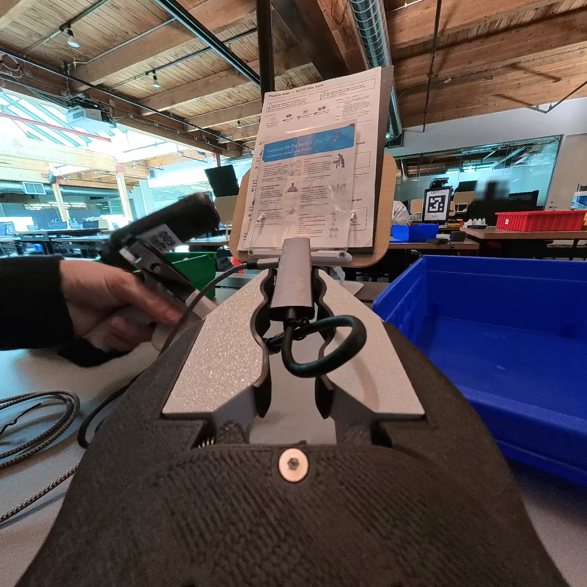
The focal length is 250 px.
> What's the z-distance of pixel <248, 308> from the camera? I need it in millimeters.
99 millimeters
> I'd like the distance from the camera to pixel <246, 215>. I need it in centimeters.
56 centimeters
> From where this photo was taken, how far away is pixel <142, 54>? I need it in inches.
141 inches
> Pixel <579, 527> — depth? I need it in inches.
5 inches
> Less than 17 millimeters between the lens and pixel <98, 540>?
no
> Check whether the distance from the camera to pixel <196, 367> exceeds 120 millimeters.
no
